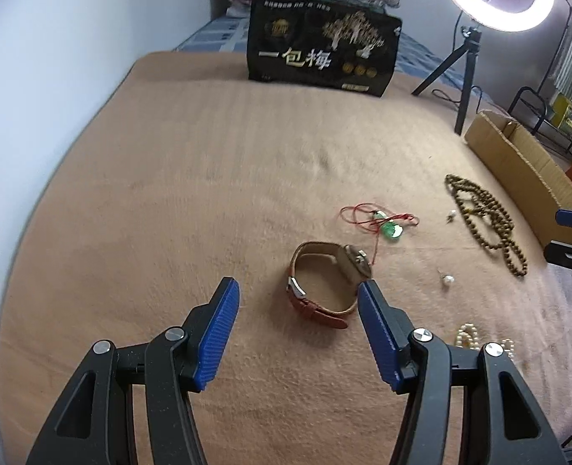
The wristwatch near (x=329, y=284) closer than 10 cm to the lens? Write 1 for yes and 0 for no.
0
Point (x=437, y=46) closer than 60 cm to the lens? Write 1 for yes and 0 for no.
0
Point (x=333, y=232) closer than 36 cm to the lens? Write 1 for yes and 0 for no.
1
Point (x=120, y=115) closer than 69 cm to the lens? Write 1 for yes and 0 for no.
1
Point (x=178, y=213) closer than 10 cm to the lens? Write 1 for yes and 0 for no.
0
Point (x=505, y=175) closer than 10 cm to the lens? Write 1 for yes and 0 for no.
0
